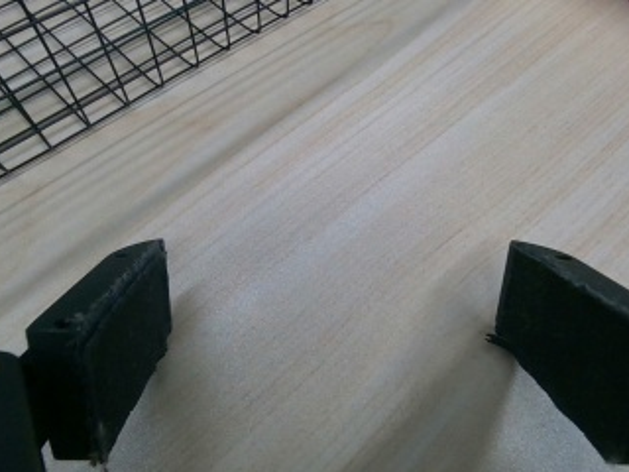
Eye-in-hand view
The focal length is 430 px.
If I'm looking through this camera, how far away is the spot at (132, 132) (cm)? Number only.
Answer:
13.1
How far apart are the spot at (470, 58) and the spot at (498, 179) in real space, point to point (cm)? Number only.
Answer:
5.3
Between the spot at (368, 191) and the spot at (183, 117), how far is it (cm)? Number only.
Answer:
6.4
The spot at (470, 58) vs the spot at (368, 191): is the first one farther from the camera?
Answer:
yes
please estimate depth for the spot at (183, 117)
Measure in cm. Number only.
Answer:
13.5
